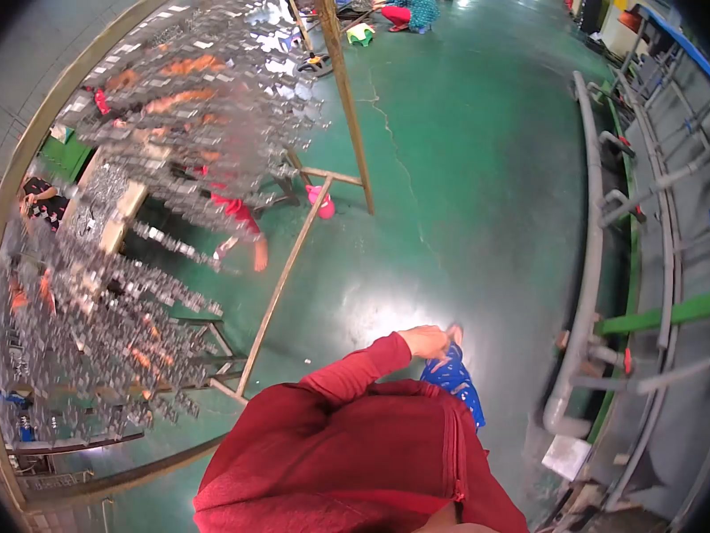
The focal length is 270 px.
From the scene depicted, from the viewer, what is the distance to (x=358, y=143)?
0.951m

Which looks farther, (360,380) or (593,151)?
(593,151)

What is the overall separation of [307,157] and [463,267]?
1205 mm

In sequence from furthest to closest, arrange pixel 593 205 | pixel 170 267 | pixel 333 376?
1. pixel 170 267
2. pixel 593 205
3. pixel 333 376

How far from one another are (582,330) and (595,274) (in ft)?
1.071

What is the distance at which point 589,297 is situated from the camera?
1052mm

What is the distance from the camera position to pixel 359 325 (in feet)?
4.601

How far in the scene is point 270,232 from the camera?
5.237ft

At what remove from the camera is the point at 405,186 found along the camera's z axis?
5.223 ft

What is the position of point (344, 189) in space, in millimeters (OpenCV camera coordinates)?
(-61, -463, 1603)

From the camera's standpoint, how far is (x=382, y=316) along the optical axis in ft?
4.582

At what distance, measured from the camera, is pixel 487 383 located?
123.1cm

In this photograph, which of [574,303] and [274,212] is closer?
[574,303]

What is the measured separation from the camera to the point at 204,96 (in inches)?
17.43

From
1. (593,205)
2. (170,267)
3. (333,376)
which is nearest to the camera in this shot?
(333,376)

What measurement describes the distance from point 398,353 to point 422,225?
121.3 centimetres

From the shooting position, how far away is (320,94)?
1.927 m

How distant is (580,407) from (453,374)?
114.6 centimetres

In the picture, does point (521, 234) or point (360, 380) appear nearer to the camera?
point (360, 380)

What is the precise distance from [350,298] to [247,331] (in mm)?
646

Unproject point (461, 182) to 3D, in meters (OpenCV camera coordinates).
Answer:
(0.684, -0.543, 1.602)

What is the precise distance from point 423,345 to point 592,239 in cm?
141.1

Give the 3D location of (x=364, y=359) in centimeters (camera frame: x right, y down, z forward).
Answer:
(1.4, 14.4, 40.6)
